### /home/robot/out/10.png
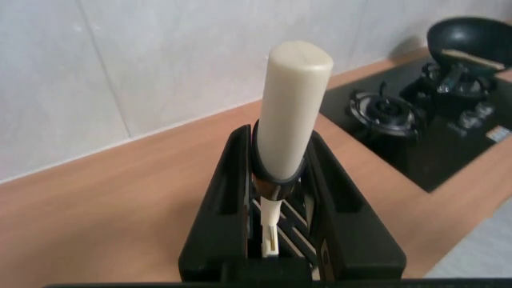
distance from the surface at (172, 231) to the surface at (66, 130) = 0.325 m
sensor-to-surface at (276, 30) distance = 0.693 m
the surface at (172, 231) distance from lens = 0.467 m
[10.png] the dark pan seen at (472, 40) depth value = 0.913 m
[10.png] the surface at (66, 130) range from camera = 0.551 m
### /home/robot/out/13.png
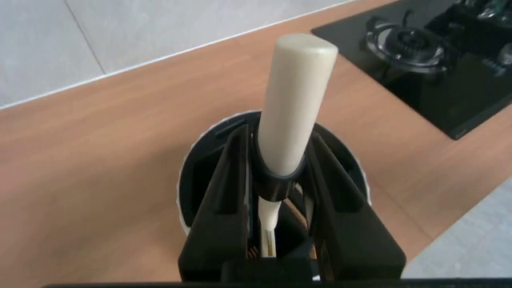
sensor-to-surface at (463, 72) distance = 0.562 m
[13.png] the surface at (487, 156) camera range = 0.466 m
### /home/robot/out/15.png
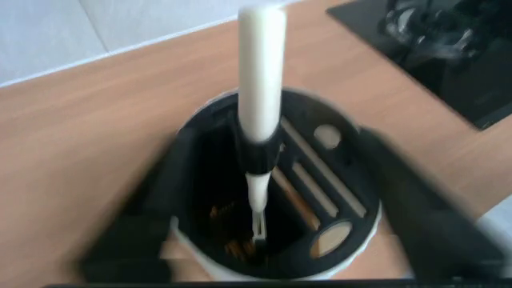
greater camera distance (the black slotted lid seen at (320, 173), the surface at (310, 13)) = the surface at (310, 13)
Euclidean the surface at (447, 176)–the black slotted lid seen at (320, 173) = 0.341 m
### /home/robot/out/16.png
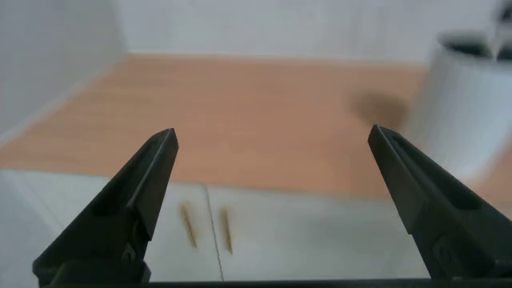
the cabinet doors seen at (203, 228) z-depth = 0.554 m
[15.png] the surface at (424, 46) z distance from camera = 0.518 m
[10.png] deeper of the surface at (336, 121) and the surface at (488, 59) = the surface at (488, 59)
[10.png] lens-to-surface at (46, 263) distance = 0.416 m
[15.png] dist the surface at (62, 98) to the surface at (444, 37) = 0.731 m
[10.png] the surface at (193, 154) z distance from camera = 0.615 m
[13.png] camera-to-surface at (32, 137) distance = 0.441 m
